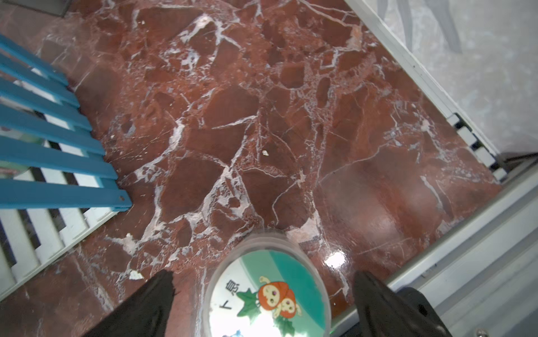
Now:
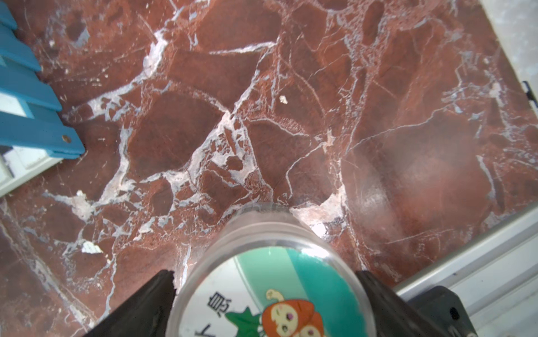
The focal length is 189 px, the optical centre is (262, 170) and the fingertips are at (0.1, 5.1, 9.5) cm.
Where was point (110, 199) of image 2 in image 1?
[149, 237]
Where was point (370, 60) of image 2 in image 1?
[325, 117]
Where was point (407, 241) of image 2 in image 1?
[374, 251]
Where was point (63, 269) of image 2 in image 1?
[116, 293]
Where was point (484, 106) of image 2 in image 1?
[418, 138]
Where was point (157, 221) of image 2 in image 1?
[181, 251]
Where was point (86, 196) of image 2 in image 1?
[132, 237]
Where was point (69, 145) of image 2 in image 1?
[123, 202]
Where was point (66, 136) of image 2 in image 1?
[122, 196]
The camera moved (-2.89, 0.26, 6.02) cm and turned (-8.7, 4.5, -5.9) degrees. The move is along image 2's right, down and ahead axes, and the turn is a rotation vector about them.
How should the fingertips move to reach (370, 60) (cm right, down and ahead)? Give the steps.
Match in image 1: (325, 117)
Lens distortion: small
With the camera's turn undone = (325, 117) rotated by (8.7, -4.5, 5.9) degrees = (318, 93)
Disparity in x = 318 - 370 = -52 px
Pixels from centre = 318 - 262 = 56 px
Depth = (focal length * move right - pixels from centre * move ahead) / disparity = (189 * (-2.89) - 56 * 6.02) / (-52) = (-546.21 - 337.12) / (-52) = -883.33 / (-52) = 17.0 cm
Right of the camera ~ 9.7 cm
Down from the camera ~ -9.2 cm
Offset = (right, down, depth) - fingertips = (9.7, -9.2, 17.0) - (0.1, 5.1, 9.5) = (9.6, -14.3, 7.5) cm
Would the fingertips close on that exact spot? no
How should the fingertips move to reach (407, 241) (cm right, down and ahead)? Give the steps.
Match in image 1: (374, 251)
Lens distortion: small
With the camera's turn undone = (374, 251) rotated by (8.7, -4.5, 5.9) degrees = (343, 226)
Disparity in x = 343 - 407 = -64 px
Pixels from centre = 343 - 262 = 81 px
Depth = (focal length * move right - pixels from centre * move ahead) / disparity = (189 * (-2.89) - 81 * 6.02) / (-64) = (-546.21 - 487.62) / (-64) = -1033.83 / (-64) = 16.2 cm
Right of the camera ~ 12.4 cm
Down from the camera ~ 5.7 cm
Offset = (right, down, depth) - fingertips = (12.4, 5.7, 16.2) - (0.1, 5.1, 9.5) = (12.3, 0.6, 6.7) cm
Would the fingertips close on that exact spot? no
